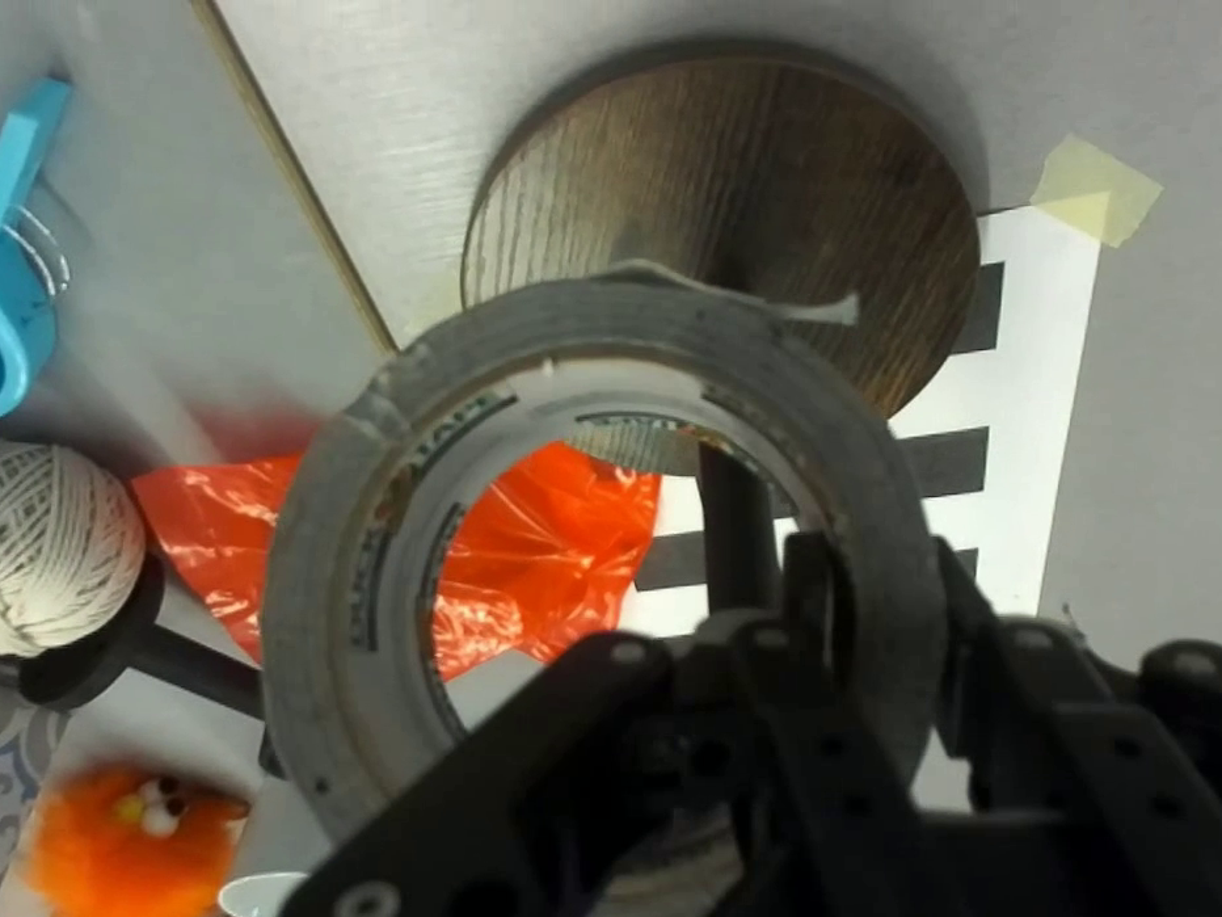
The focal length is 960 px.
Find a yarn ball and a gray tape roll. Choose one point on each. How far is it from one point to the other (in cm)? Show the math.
Yarn ball: pixel (12, 535), depth: about 32.7 cm
Gray tape roll: pixel (572, 352), depth: about 14.9 cm
Difference in the image plane: about 21.3 cm
Depth difference = 32.7 - 14.9 = 17.8 cm
Total distance = sqrt(difference in the image plane^2 + depth difference^2) = sqrt(21.3^2 + 17.8^2) = 27.8 cm
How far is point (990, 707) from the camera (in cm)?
11.9
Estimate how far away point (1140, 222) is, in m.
0.318
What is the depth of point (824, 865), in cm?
8.0
